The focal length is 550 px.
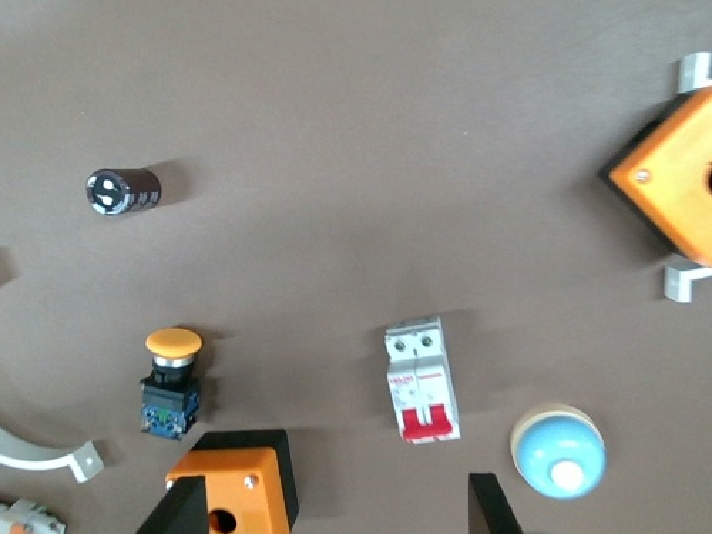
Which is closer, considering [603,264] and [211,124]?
[603,264]

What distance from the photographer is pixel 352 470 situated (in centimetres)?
42.8

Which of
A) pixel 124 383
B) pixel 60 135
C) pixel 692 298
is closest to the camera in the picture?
pixel 692 298

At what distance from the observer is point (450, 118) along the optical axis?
369 millimetres

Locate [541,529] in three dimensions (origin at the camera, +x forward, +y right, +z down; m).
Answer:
(0.411, 0.144, 0.203)

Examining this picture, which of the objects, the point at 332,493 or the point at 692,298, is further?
the point at 332,493

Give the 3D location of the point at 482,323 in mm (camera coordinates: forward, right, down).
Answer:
(390, 90, 41)

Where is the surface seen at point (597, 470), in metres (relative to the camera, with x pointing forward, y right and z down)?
(0.363, 0.165, 0.139)

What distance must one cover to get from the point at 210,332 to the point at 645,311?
0.32m

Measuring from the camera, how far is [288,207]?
39.9 centimetres

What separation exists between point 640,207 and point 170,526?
1.015ft

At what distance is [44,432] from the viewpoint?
469 mm

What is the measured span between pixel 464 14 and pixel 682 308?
0.24m

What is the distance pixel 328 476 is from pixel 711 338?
0.30m

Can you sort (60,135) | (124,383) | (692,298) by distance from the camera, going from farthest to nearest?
(124,383) → (60,135) → (692,298)

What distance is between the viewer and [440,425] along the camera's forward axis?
337 millimetres

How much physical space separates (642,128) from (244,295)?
0.30 metres

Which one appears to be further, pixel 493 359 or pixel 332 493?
pixel 332 493

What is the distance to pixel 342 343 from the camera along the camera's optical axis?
41.0 centimetres

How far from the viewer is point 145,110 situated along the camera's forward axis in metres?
0.40

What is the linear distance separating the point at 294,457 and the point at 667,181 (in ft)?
1.07

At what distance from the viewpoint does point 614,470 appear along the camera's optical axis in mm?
393

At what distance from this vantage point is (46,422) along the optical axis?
46.7cm
